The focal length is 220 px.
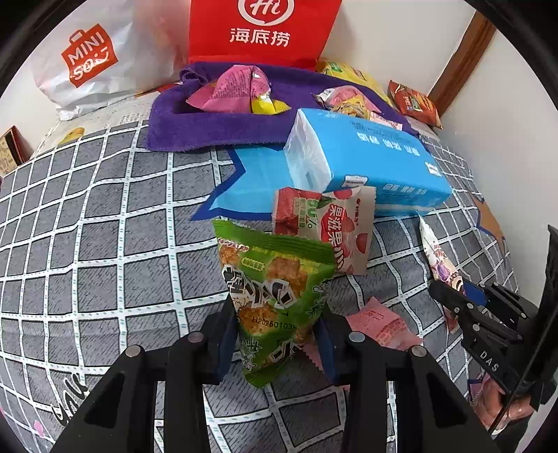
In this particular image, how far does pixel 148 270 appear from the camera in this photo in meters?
0.13

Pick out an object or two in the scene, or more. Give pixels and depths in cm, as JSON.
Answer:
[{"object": "tissue pack", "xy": [363, 156], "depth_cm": 13.6}, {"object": "red-and-white strawberry packet", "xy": [334, 229], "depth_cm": 13.0}, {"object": "purple towel", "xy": [216, 125], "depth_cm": 16.2}, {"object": "pink packet", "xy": [380, 328], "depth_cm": 10.7}, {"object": "green snack packet", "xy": [271, 289], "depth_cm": 8.9}]

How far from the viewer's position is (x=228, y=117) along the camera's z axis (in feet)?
0.53

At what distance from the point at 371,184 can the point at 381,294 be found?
3.35 inches

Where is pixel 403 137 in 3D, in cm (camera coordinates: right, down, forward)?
(13.0, -10.5, 17.0)

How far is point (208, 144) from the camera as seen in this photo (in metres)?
0.17

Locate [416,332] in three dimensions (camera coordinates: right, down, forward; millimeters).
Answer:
(112, 72, 131)

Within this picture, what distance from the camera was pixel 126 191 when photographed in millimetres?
150

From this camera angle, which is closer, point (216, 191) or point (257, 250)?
point (257, 250)

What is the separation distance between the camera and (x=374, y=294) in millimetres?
150

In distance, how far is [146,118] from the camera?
204mm

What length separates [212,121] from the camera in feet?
0.52

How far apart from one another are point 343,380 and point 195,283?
0.10 meters

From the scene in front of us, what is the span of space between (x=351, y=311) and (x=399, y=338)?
1.75 inches

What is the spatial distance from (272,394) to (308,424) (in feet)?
0.11

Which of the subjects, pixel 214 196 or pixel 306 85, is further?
pixel 306 85

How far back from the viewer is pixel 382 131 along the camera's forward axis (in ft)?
0.53
